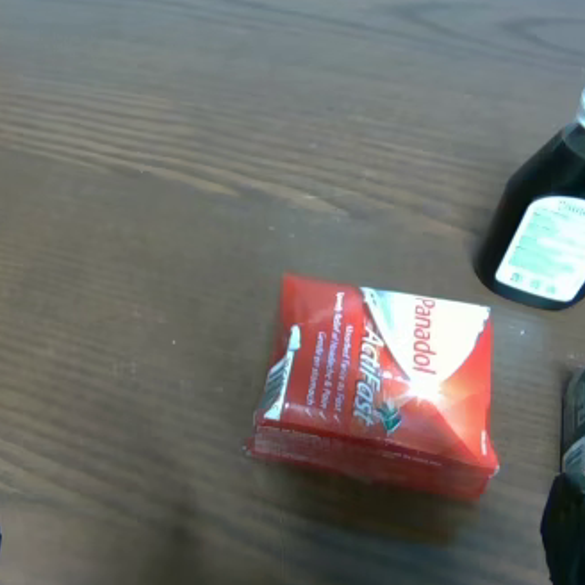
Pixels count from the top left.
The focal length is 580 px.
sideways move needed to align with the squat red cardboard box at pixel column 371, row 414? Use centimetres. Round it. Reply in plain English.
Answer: Roughly 4 cm right for the squat red cardboard box.
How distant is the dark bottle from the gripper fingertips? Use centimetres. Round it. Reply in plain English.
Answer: Estimated at 20 cm.
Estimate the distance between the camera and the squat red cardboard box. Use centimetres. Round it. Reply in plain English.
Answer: About 20 cm from the camera.
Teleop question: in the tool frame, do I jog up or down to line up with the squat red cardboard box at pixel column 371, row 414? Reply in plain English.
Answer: For pointing at the squat red cardboard box at pixel column 371, row 414, the required vertical shift in gripper coordinates is down.
